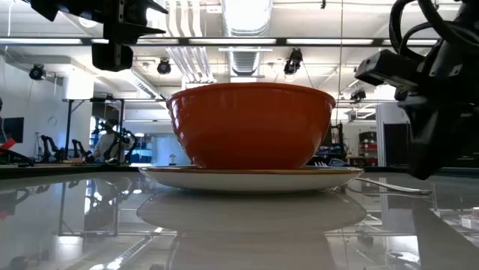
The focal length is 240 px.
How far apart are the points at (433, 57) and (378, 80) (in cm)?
5.9
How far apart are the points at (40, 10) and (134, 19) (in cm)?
13.7
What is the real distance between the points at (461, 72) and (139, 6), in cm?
46.2
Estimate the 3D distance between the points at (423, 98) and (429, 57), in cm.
6.9
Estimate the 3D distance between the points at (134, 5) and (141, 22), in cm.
2.9
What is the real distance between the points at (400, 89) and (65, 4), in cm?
49.1
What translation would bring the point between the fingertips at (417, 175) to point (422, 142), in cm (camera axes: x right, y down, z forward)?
-0.2, -3.4, -1.0
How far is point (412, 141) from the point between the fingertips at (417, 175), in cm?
3.5
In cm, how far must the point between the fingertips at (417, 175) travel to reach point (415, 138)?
3.8
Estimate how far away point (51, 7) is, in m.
0.399
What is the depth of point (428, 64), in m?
0.257
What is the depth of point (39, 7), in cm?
38.3
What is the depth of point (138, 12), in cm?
43.3
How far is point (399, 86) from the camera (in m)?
0.302
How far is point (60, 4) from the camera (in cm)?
37.7
